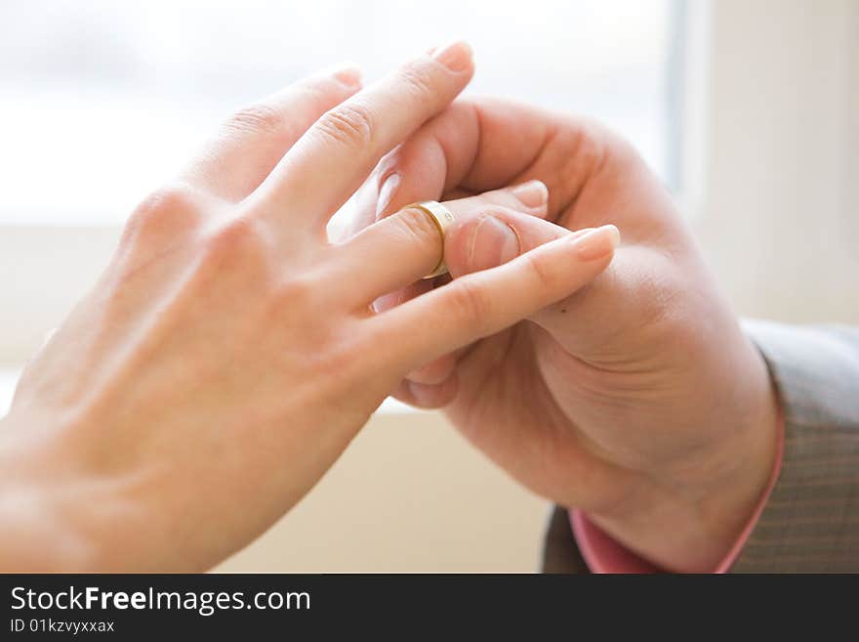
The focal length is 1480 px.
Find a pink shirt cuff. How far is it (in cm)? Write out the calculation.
Position in the image: (634, 563)
Opposite edges: (585, 559), (774, 485)
Apparent size = √((774 - 585)² + (559 - 485)²) = 203 px
Actual size ≈ 6.8 cm
Distance = focal length · actual size / apparent size = 1480 · 6.8 / 203 = 49.6 cm
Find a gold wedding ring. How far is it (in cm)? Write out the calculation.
Position in the image: (442, 227)
Opposite edges: (433, 200), (441, 274)
Apparent size = √((441 - 433)² + (274 - 200)²) = 74 px
Actual size ≈ 1.9 cm
Distance = focal length · actual size / apparent size = 1480 · 1.9 / 74 = 38.0 cm
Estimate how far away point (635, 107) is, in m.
0.670
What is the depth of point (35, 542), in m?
0.307
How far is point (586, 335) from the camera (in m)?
0.392
